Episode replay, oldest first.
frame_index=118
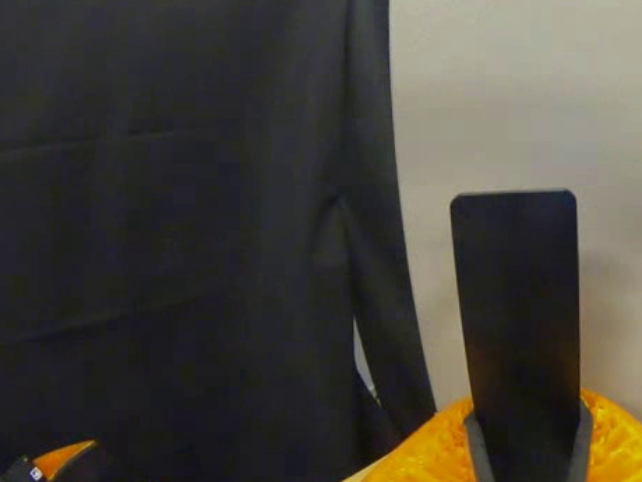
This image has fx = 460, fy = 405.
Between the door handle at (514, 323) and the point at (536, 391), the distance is 2 centimeters.
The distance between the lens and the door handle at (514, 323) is 9 centimeters.
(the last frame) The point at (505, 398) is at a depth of 10 centimeters.
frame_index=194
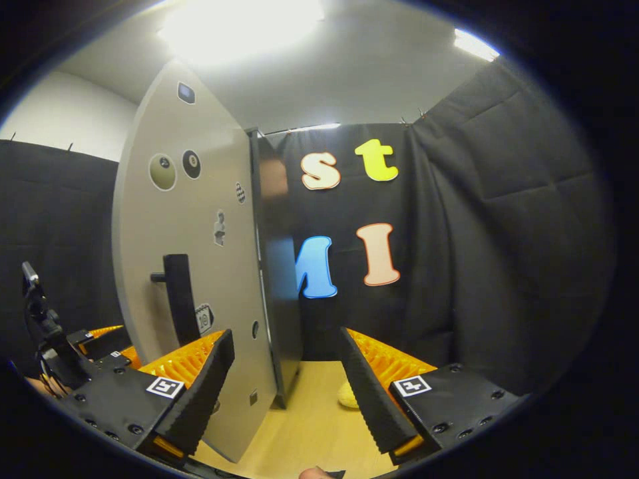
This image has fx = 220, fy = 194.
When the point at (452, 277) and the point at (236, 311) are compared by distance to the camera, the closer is the point at (236, 311).
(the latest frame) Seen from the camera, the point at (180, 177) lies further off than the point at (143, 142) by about 7 centimeters.
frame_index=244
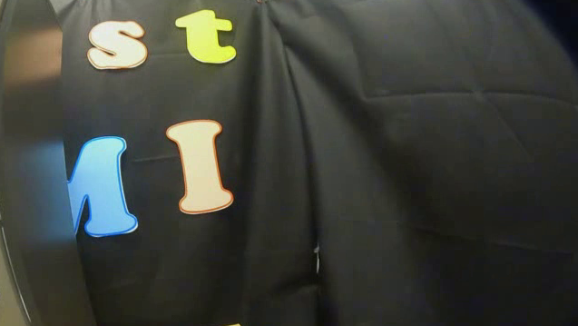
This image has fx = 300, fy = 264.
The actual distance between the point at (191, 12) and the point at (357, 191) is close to 90 centimeters.
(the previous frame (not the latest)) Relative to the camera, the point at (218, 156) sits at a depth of 32 centimeters.
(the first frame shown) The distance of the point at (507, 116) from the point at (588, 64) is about 3 centimeters.
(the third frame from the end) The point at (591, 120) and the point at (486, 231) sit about 5 centimeters from each other.
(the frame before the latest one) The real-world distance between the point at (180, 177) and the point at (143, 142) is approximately 8 centimeters.
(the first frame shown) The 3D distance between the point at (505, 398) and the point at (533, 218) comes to 5 centimeters.
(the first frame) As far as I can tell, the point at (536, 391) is 9 centimeters from the camera.
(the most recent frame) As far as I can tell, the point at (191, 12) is 93 centimeters from the camera.
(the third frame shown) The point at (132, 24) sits 78 centimeters from the camera.
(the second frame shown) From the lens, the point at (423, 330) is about 83 centimeters away.
